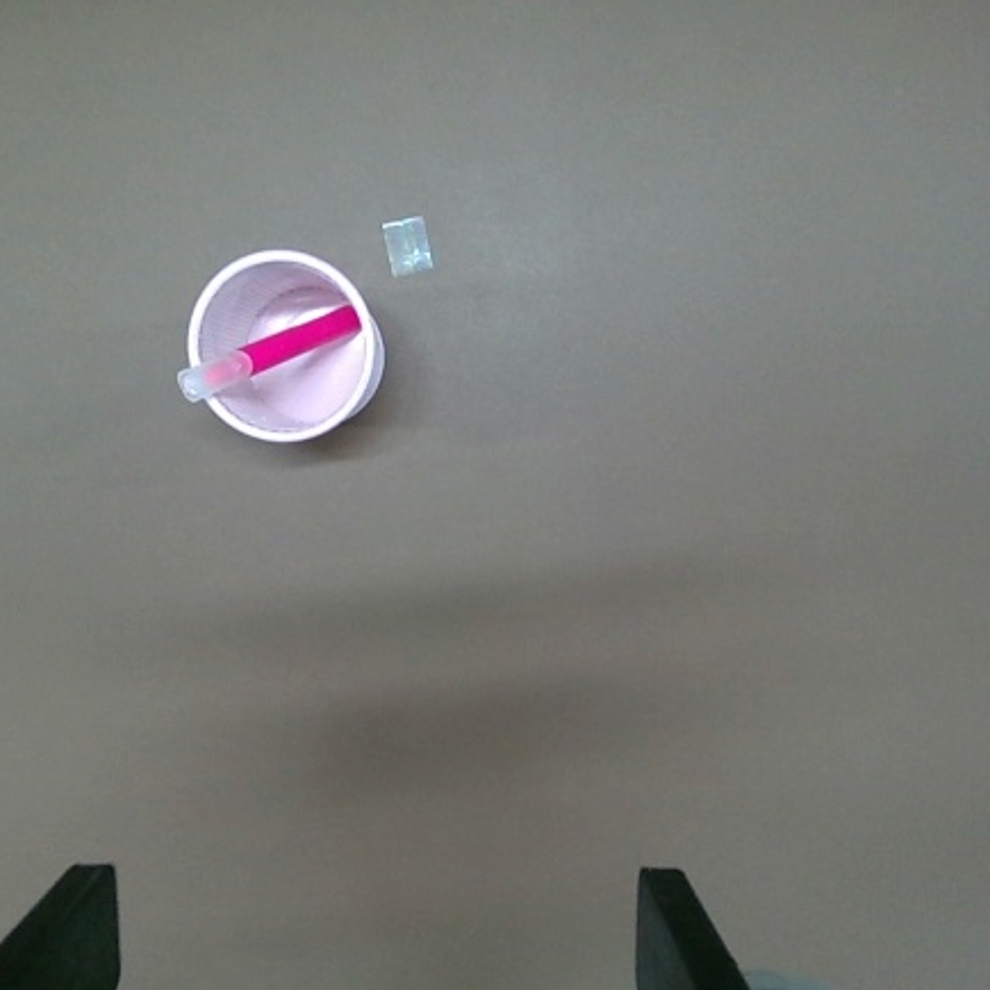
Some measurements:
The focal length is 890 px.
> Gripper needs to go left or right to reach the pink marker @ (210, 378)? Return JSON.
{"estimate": "left"}
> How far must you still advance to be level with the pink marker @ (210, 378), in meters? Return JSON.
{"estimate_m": 0.257}
